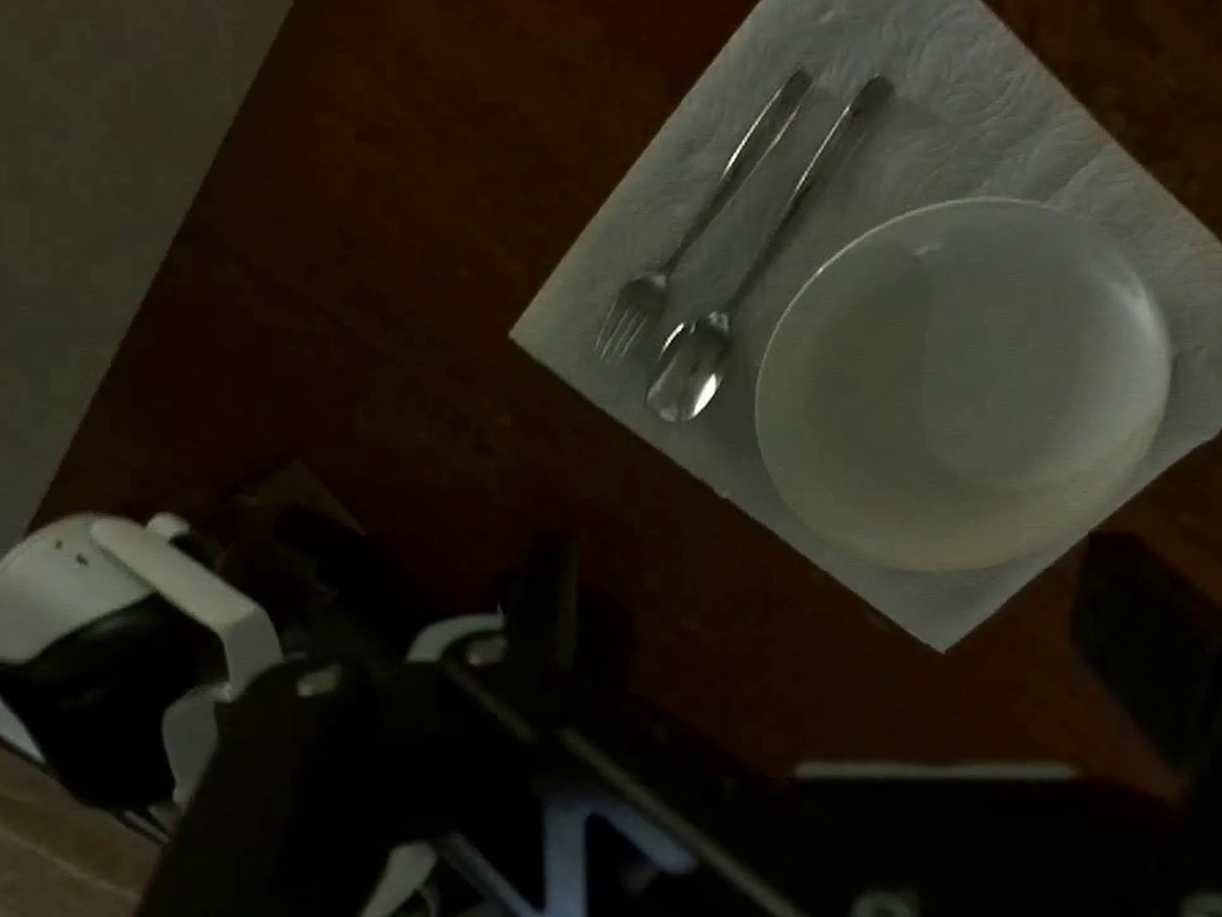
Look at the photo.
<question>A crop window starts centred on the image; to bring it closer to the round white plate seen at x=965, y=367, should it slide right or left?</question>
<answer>right</answer>
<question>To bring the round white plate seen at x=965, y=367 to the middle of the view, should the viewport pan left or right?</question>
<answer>right</answer>
